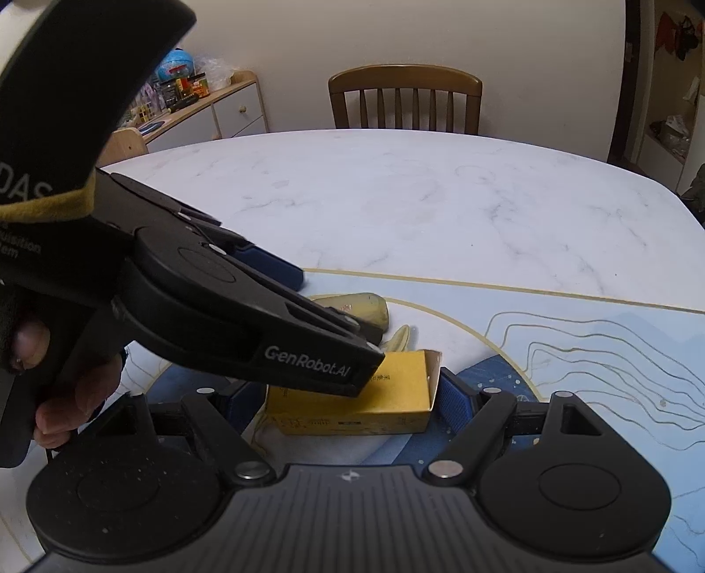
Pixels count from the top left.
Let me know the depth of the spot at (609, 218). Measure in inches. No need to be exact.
10 in
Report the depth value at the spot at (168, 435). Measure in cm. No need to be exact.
8 cm
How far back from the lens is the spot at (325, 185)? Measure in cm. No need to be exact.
32 cm
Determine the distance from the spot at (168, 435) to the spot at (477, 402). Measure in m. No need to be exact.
0.10 m
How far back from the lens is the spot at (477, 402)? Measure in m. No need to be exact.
0.10 m
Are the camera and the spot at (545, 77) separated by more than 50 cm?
yes
